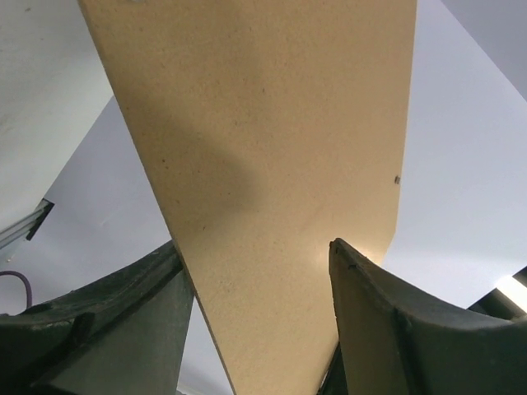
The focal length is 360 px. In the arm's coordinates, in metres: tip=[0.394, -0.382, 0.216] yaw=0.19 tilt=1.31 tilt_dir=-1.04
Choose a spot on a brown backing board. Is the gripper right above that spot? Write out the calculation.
Brown backing board: at (261, 84)
Going straight down, the gripper lands at: (252, 236)
Error right in the picture ≈ 0.048 m
Error up in the picture ≈ -0.010 m, after correcting for the viewing angle (in raw pixels, the point is above the landing spot)
Picture right, in the arm's axes = (cos(yaw), sin(yaw)) = (cos(0.19), sin(0.19)) = (0.982, 0.189)
Picture up, in the arm's axes = (-sin(yaw), cos(yaw)) = (-0.189, 0.982)
Move = error right * picture right + error up * picture up = 0.048 * (0.982, 0.189) + (-0.010) * (-0.189, 0.982) = (0.049, -0.001) m
New position = tip + move = (0.394, -0.382) + (0.049, -0.001) = (0.443, -0.383) m
Length of the move = sqrt(0.049^2 + (-0.001)^2) = 0.049 m
Lined up (within 0.02 m)? 0.049 >= 0.02, so no
